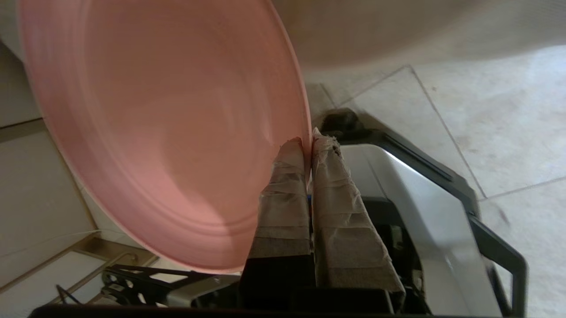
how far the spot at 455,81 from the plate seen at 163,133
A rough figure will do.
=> Around 543 millimetres.
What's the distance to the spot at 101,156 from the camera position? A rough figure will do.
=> Around 207 millimetres.
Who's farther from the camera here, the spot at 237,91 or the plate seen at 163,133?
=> The plate seen at 163,133.
